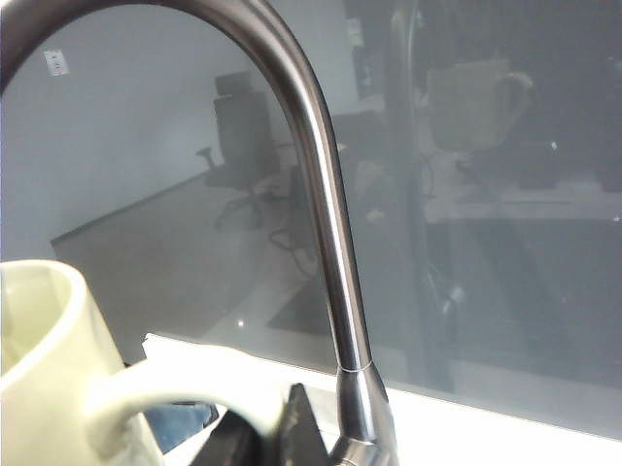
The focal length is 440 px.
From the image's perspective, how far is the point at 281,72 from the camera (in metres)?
0.226

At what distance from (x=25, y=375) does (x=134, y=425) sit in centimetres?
2.3

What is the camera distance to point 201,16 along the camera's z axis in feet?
0.661

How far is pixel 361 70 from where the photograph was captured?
0.294 meters

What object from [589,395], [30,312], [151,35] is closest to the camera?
[30,312]

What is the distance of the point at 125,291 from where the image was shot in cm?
54.5

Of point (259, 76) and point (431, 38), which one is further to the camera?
point (259, 76)

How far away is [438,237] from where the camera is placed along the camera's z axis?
31.8 cm

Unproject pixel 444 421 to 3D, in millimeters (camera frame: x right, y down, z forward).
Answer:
(106, 158, 369)

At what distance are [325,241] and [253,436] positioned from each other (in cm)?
19.7

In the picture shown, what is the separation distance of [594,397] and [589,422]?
24 mm

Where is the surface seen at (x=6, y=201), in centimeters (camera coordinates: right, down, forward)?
(-41.7, -4.1, 59.6)

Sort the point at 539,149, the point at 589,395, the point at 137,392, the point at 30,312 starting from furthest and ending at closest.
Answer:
1. the point at 589,395
2. the point at 539,149
3. the point at 30,312
4. the point at 137,392

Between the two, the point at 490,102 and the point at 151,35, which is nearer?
the point at 490,102

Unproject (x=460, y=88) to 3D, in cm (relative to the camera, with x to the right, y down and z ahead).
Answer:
(8.8, -8.7, 27.0)

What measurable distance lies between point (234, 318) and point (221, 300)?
0.079 ft

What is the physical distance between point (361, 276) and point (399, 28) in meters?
0.187

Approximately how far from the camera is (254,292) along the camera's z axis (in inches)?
17.07

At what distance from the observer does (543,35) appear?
9.44 inches

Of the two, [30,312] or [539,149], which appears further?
[539,149]

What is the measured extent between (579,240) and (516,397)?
0.139 meters

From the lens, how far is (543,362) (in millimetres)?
319

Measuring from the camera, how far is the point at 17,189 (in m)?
0.571
